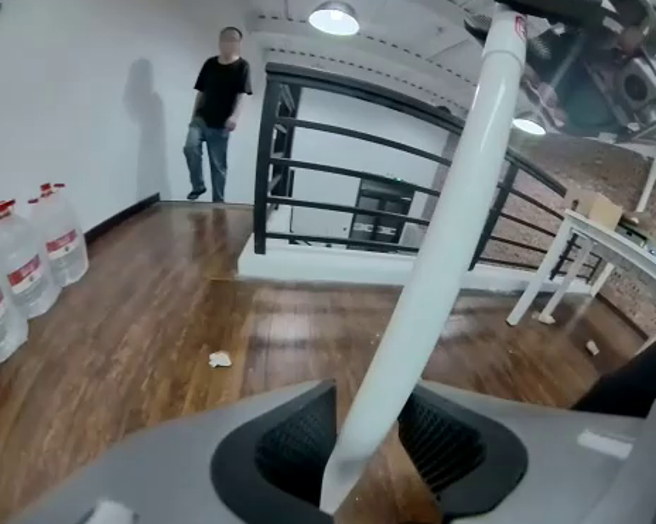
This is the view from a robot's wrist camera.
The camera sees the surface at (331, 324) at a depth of 0.882 m.
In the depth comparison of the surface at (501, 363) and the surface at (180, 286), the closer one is the surface at (501, 363).
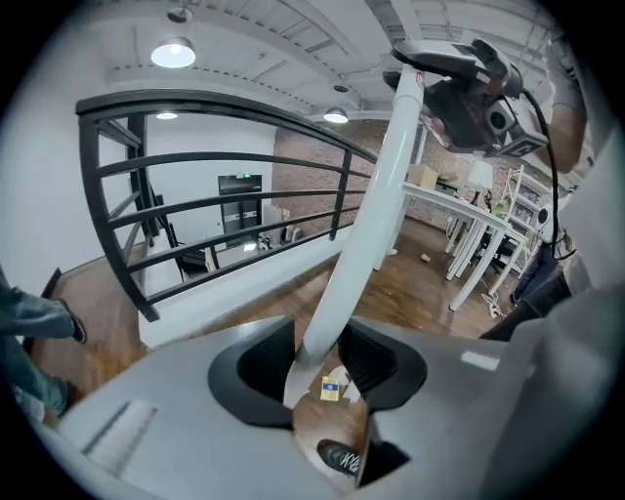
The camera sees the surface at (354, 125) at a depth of 3.426 m.
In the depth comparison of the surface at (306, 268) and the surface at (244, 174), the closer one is the surface at (306, 268).
